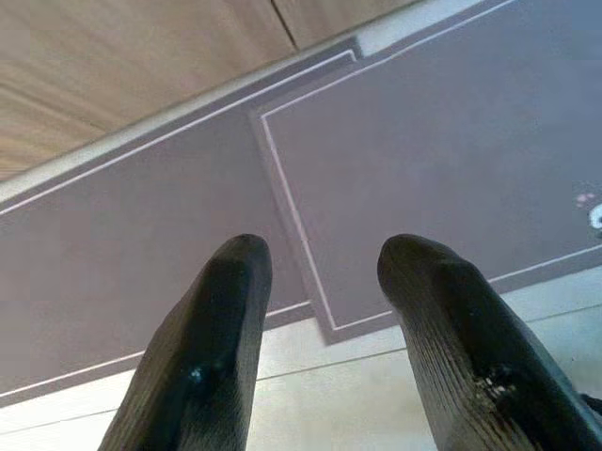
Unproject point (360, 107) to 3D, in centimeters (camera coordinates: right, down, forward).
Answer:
(10.7, -22.1, 71.8)

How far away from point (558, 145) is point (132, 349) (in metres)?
0.887

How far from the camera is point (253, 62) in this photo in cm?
78.4

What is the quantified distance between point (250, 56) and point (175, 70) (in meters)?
0.150

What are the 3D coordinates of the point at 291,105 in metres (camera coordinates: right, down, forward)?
(-0.026, -0.238, 0.763)

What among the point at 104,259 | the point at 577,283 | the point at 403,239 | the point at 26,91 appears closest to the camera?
the point at 403,239

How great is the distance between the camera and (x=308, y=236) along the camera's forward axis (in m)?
0.716

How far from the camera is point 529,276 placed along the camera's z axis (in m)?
0.591

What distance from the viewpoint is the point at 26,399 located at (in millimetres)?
857

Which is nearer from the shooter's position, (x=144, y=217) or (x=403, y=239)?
(x=403, y=239)

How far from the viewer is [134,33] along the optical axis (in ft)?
2.039

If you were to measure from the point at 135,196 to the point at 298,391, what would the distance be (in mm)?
539

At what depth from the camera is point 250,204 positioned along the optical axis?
76.0cm

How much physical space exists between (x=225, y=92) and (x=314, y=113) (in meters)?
0.210

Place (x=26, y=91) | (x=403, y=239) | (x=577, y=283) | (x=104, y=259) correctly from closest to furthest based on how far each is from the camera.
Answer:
(x=403, y=239) → (x=577, y=283) → (x=26, y=91) → (x=104, y=259)

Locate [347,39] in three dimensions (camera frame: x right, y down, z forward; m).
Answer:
(0.085, -0.361, 0.742)

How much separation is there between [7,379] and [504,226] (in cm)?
111.0

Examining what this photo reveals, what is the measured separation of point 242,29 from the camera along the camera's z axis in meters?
0.673

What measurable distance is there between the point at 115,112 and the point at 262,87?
33.6 centimetres

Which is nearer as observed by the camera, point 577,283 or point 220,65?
point 577,283

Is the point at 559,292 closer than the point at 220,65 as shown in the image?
Yes

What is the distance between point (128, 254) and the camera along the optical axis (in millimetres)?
837

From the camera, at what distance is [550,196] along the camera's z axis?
1.966 feet
